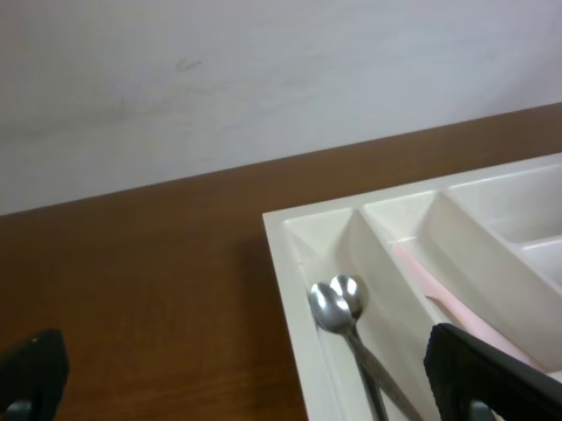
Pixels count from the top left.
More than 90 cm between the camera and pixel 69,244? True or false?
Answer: false
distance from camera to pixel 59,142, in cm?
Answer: It's about 55.9 cm away.
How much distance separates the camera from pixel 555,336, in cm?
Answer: 25.4 cm, roughly.
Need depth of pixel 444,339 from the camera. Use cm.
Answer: Estimated at 9.1 cm.
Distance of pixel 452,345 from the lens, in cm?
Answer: 8.8 cm from the camera.
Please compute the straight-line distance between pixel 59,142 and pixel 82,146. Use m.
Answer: About 0.035 m, straight-line.
